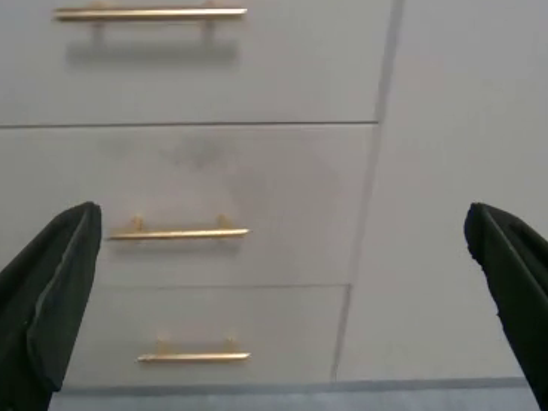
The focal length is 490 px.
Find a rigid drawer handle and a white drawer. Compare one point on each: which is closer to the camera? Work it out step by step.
Rigid drawer handle: pixel (209, 12), depth ≈ 35.4 cm
White drawer: pixel (274, 176), depth ≈ 46.1 cm
Depths: 35.4 < 46.1
Answer: rigid drawer handle
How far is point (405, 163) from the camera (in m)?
0.46
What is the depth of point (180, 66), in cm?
39.1
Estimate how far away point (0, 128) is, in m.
0.42
